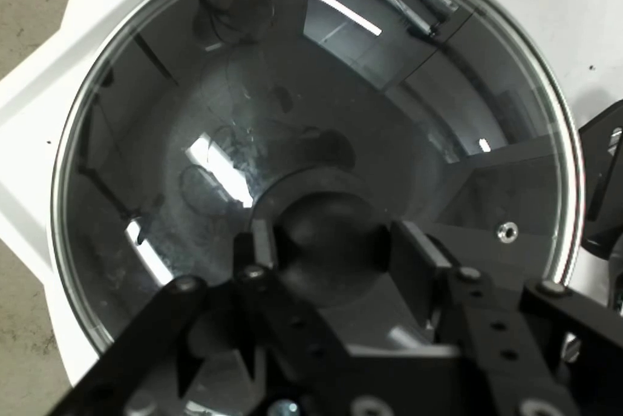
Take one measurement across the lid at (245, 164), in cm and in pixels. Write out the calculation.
True size ≈ 24.3 cm
Endpoints: (55, 166), (575, 161)
Size in pixels = √((575 − 55)² + (166 − 161)²) = 520 px
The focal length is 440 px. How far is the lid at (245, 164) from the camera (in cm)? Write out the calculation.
Depth = focal length × true size ÷ size in pixels = 440 × 24.3 ÷ 520 = 20.6 cm
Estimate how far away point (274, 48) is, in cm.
21.8
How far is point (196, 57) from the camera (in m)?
0.216
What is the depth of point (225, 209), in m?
0.211
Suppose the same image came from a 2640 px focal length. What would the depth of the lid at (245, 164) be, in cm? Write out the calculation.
Depth = focal length × true size ÷ size in pixels = 2640 × 24.3 ÷ 520 = 123.4 cm
